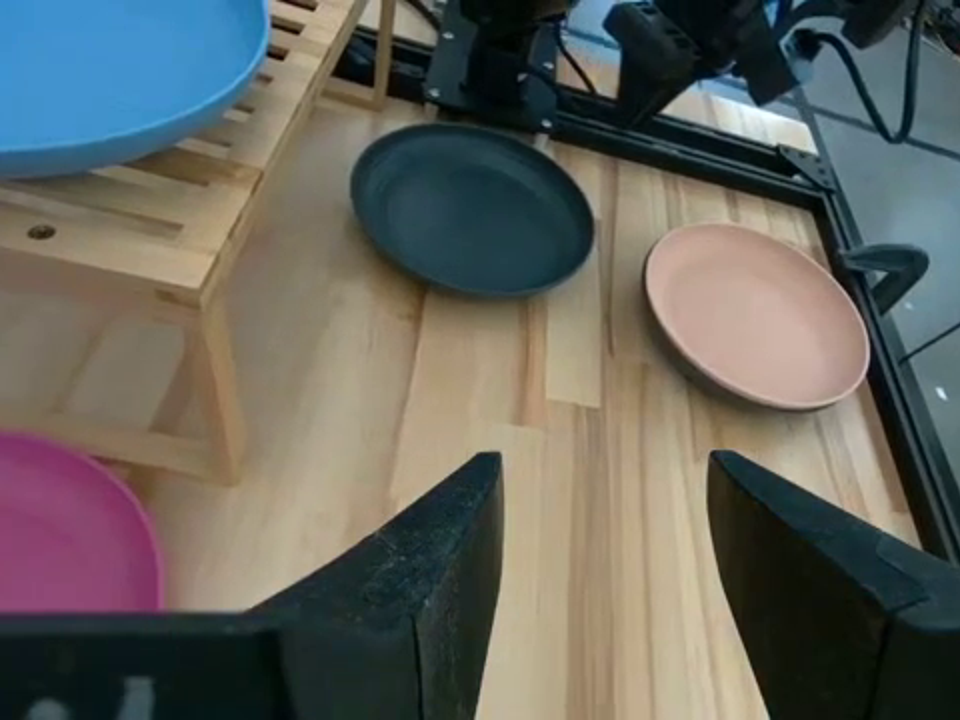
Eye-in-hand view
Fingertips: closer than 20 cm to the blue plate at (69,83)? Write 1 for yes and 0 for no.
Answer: 0
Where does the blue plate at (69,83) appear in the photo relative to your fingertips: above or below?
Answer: above
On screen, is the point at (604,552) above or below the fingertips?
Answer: below
